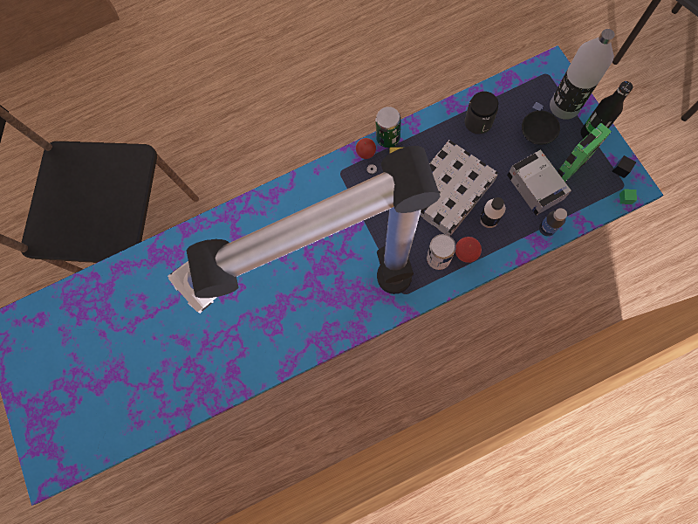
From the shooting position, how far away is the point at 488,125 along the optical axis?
147.6 centimetres

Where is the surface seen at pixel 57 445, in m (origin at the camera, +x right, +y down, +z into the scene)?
(-0.780, 0.491, 1.390)

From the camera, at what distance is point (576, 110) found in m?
1.472

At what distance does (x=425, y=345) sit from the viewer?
2.051m

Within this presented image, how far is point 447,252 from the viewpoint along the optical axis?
4.317 ft

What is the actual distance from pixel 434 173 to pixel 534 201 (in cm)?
27.9

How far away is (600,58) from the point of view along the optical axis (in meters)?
1.267

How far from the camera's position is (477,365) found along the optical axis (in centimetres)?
201.7

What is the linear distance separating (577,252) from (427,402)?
85.0 cm

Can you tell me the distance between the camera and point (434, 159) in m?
1.453

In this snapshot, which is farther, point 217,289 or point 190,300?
point 190,300

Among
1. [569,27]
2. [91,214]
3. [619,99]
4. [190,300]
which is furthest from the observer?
[569,27]

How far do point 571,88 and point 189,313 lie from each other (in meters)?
1.205

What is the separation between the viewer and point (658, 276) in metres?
2.051

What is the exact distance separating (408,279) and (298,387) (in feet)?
2.848

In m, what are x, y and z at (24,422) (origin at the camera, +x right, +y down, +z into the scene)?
(-0.881, 0.435, 1.413)

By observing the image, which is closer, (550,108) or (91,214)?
(550,108)
